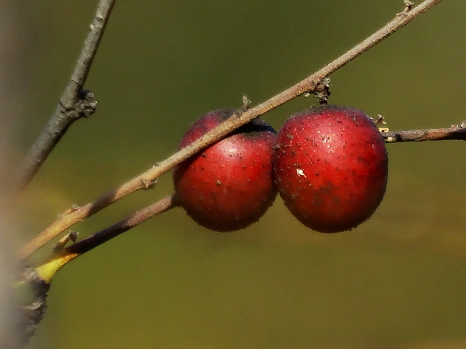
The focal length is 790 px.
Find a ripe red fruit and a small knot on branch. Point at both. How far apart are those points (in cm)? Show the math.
Ripe red fruit: pixel (330, 167), depth: about 8.2 cm
Small knot on branch: pixel (86, 104), depth: about 8.0 cm
Gap in the image plane: about 2.6 cm
Depth gap = 8.2 - 8.0 = 0.2 cm
Total distance = sqrt(gap in the image plane^2 + depth gap^2) = sqrt(2.6^2 + 0.2^2) = 2.6 cm
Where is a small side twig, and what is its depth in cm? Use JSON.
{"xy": [118, 228], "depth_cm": 8.1}
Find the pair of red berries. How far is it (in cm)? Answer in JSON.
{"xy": [287, 163], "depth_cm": 8.3}
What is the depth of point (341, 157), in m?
0.082
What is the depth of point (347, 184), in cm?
8.2
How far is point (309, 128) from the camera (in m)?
0.083
